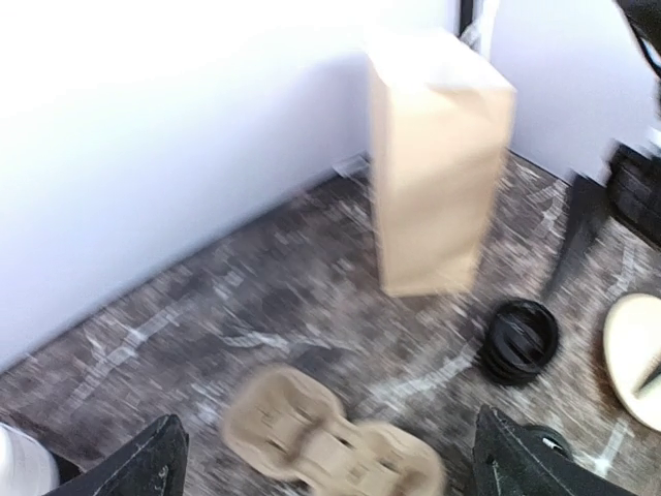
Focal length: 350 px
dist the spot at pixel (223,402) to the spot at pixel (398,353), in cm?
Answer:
20.7 cm
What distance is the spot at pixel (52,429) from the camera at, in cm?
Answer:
33.8 cm
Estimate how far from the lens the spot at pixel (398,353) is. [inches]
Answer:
15.3 in
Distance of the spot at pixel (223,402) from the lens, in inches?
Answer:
14.4 in
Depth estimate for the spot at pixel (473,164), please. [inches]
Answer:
11.8 in
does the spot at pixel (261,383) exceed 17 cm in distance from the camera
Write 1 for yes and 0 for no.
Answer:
1
